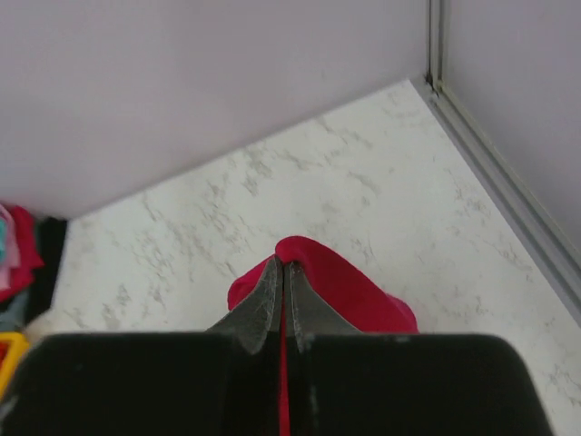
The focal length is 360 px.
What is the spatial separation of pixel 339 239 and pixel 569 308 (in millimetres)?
315

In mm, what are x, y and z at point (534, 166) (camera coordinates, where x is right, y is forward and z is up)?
(365, 523, 78)

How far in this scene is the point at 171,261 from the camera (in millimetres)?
680

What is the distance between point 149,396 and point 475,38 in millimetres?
670

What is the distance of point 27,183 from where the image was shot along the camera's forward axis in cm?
73.4

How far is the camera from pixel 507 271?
480 millimetres

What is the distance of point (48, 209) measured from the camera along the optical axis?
80.3 cm

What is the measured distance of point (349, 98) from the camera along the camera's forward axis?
734mm

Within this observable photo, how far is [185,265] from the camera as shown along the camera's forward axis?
66.4cm

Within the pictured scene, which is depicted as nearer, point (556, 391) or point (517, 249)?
point (556, 391)

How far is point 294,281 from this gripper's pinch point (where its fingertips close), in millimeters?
33

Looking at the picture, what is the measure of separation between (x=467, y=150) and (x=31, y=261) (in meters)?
0.878

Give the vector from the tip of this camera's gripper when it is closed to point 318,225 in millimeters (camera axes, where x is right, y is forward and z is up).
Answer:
(52, 464, 9)

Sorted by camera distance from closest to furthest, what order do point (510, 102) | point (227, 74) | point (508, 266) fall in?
point (508, 266)
point (510, 102)
point (227, 74)

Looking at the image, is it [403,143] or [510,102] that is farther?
[403,143]

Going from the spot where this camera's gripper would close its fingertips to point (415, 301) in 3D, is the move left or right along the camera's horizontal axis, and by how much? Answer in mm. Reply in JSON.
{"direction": "right", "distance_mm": 181}

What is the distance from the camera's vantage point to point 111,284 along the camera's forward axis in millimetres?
701

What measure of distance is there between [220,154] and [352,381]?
30.89 inches

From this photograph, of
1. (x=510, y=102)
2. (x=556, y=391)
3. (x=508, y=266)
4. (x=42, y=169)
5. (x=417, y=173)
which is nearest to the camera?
(x=556, y=391)

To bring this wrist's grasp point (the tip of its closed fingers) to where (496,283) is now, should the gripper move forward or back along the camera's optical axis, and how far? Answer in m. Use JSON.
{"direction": "forward", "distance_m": 0.328}

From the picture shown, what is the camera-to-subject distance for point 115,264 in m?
0.724

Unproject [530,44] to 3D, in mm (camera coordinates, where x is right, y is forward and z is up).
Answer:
(300, 435, 216)

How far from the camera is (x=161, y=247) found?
0.706 metres

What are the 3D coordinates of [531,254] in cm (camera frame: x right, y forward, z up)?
(33.3, 48.2, -4.9)

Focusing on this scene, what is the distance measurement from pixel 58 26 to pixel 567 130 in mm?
710

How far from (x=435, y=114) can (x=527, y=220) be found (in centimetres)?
25.2
